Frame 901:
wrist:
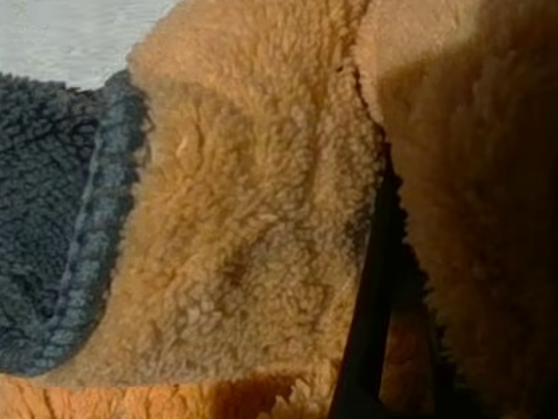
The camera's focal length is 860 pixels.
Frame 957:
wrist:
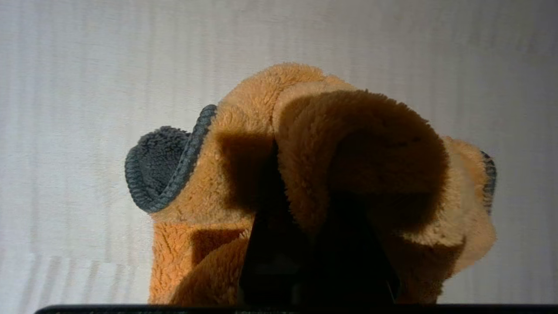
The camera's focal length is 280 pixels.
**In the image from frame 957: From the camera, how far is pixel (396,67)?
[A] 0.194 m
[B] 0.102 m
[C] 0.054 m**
A

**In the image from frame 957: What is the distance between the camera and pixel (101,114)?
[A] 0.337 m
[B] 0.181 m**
B

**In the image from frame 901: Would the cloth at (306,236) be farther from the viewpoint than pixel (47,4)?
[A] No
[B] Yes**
A

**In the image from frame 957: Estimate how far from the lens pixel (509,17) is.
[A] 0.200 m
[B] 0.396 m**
A

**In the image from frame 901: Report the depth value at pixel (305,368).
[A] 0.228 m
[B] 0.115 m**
B

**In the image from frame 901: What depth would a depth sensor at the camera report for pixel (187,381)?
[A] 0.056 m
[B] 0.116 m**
B

